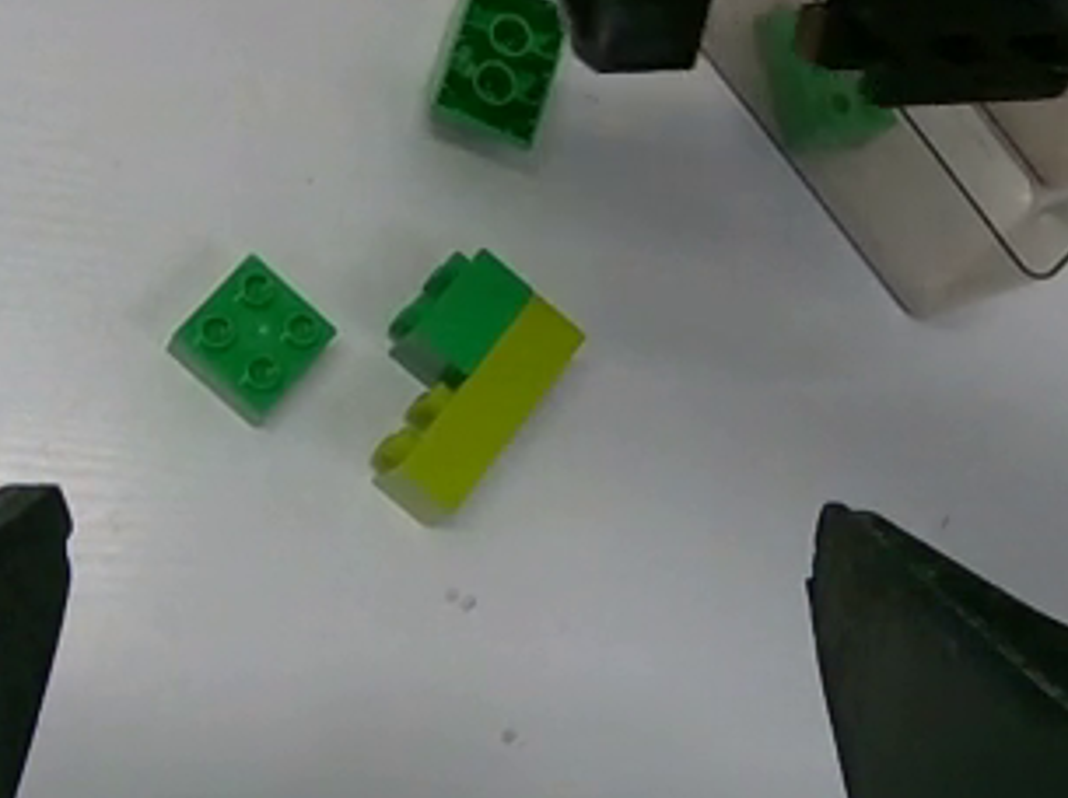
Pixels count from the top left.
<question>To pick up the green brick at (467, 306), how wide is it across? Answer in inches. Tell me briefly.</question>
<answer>The width across the green brick at (467, 306) works out to 1.1 in.</answer>
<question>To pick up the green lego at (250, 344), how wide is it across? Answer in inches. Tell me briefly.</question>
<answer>The width across the green lego at (250, 344) works out to 1.2 in.</answer>
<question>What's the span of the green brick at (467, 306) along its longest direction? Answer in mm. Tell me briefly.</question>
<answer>Judging from the image, the green brick at (467, 306) is about 40 mm long.</answer>
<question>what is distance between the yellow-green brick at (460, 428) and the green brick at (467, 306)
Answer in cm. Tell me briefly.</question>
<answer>The yellow-green brick at (460, 428) and the green brick at (467, 306) are 3.3 cm apart.</answer>
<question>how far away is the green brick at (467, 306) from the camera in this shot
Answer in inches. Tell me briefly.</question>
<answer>The distance between the lens and the green brick at (467, 306) is 14.5 in.</answer>
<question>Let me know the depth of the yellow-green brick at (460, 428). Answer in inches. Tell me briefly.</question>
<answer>The yellow-green brick at (460, 428) lies at roughly 14.3 in from the camera.</answer>
